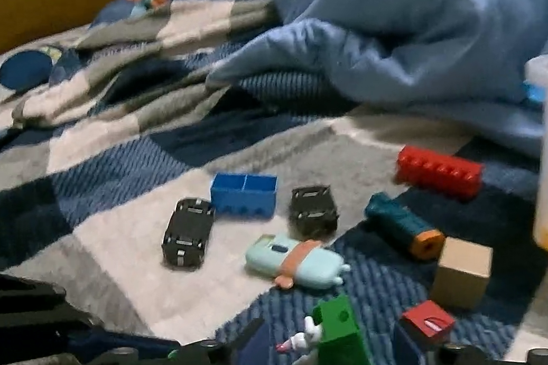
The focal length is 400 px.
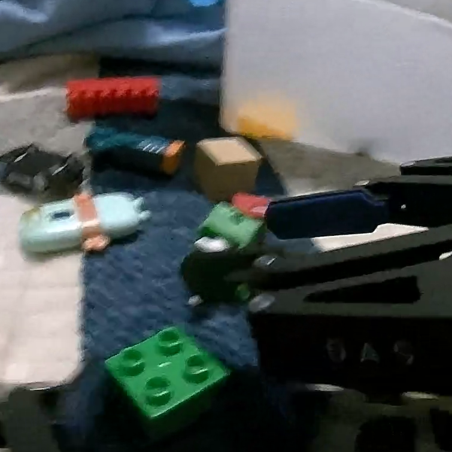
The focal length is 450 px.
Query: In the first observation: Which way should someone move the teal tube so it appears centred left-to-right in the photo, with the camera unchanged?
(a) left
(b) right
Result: a
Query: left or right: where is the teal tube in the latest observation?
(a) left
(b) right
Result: a
